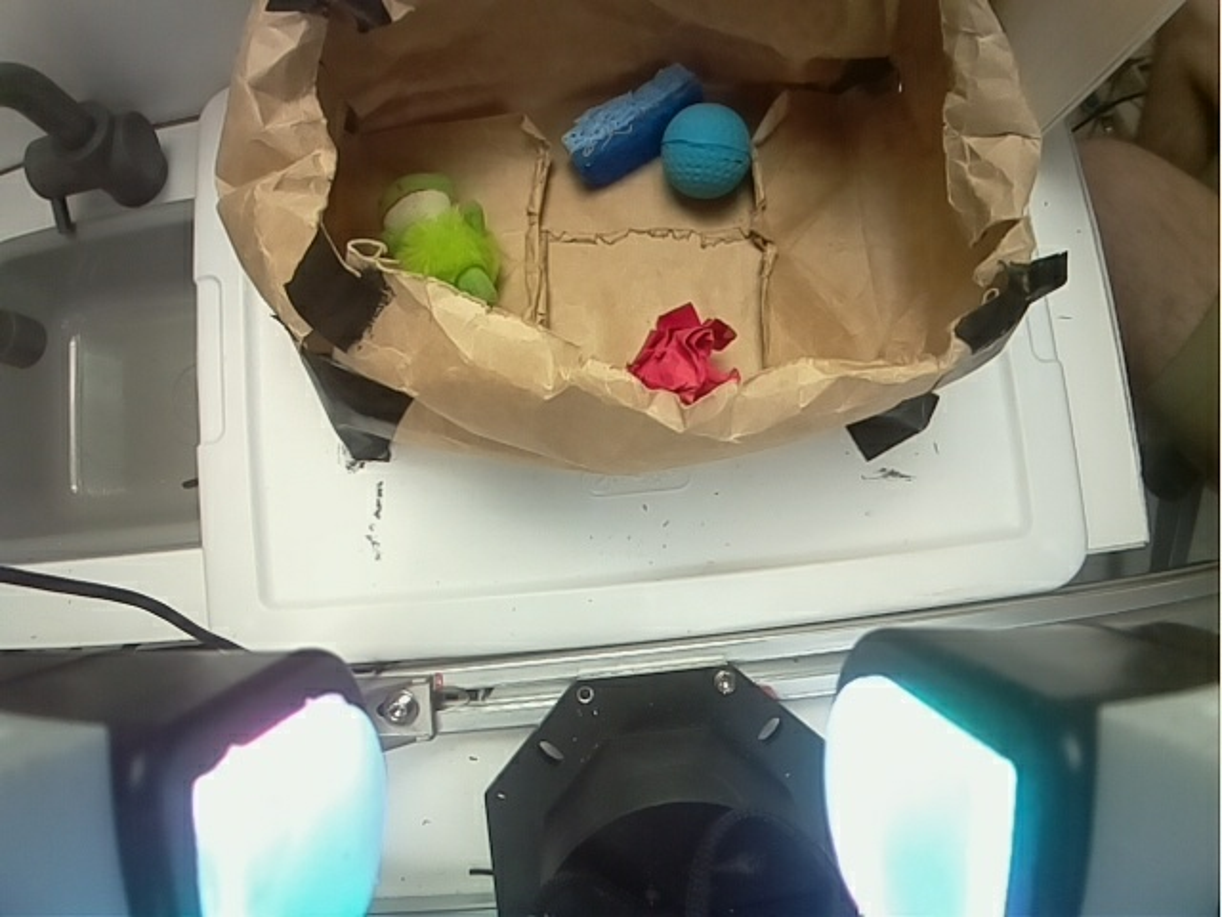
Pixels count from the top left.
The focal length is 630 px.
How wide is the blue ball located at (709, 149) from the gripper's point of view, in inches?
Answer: About 1.5 in.
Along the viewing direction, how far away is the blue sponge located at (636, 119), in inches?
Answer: About 11.0 in.
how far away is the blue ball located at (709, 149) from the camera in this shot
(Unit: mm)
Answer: About 265 mm.
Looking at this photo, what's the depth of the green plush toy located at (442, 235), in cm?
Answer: About 26.9 cm.
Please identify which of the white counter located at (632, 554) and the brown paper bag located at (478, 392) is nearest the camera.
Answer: The brown paper bag.
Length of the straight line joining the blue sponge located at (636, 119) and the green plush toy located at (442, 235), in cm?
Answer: About 10.3 cm.
